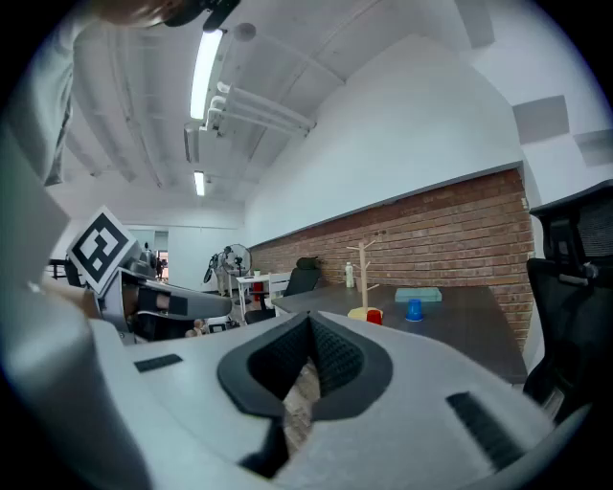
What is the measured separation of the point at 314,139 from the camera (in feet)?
5.54

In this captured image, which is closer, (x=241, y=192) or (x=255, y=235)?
(x=255, y=235)

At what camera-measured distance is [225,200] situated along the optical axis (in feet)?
15.24

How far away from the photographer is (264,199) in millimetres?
3176

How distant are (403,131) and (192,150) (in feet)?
9.57

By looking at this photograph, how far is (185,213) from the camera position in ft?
12.59

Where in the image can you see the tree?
[362, 278]

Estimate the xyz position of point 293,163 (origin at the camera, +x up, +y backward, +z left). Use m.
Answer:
(1.248, -2.131, 0.228)

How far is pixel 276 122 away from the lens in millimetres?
1618

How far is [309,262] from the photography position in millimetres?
1700

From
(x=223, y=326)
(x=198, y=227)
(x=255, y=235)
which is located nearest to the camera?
(x=223, y=326)

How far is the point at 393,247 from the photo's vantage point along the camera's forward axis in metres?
1.06

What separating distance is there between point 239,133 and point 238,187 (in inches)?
79.95

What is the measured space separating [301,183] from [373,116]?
47.46 inches

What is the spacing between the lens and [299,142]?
2000mm

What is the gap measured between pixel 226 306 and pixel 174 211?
18.301 ft

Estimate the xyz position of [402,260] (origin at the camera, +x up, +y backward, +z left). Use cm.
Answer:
(-15.3, -99.4, -73.5)

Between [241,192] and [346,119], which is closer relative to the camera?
[346,119]
